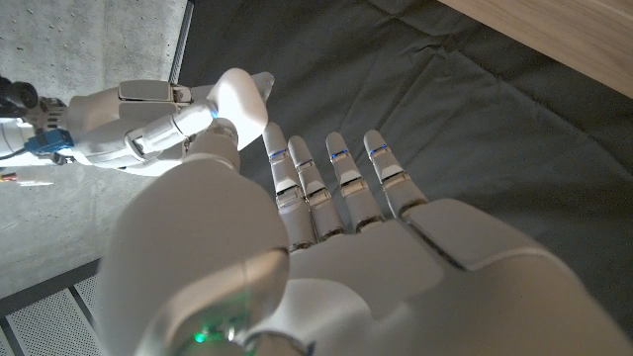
depth at the point at (250, 58): 68.3cm
camera depth of the point at (56, 327): 93.7cm
estimated depth of the point at (533, 209): 46.0cm
